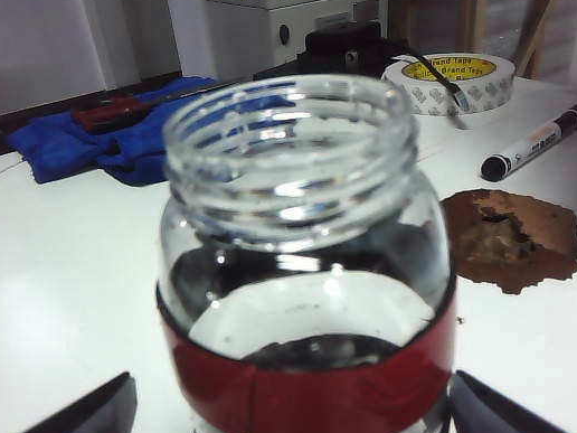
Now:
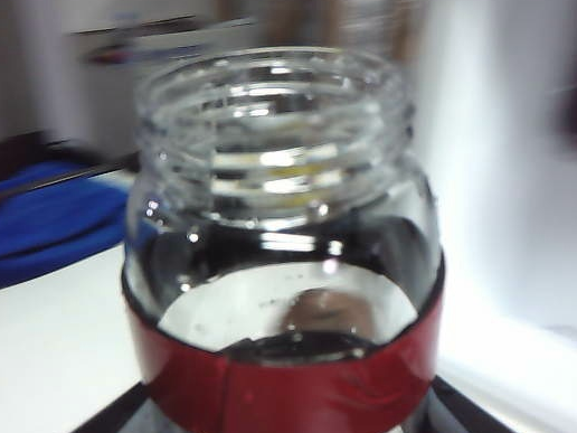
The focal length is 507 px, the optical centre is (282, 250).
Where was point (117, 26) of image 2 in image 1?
out of view
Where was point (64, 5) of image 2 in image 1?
out of view
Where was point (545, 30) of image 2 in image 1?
out of view
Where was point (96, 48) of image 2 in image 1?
out of view
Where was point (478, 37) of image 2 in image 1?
out of view
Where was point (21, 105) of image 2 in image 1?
[159, 47]
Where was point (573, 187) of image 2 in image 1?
out of view
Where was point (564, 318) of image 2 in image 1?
out of view
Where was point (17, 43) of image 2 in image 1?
out of view
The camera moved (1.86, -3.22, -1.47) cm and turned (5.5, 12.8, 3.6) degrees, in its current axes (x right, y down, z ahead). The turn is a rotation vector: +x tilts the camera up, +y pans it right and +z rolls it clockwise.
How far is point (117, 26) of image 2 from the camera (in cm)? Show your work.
In image 1: out of view, so can't triangulate
Estimated depth: about 188.2 cm
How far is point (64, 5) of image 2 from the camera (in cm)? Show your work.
In image 1: out of view, so can't triangulate
Estimated depth: about 172.0 cm
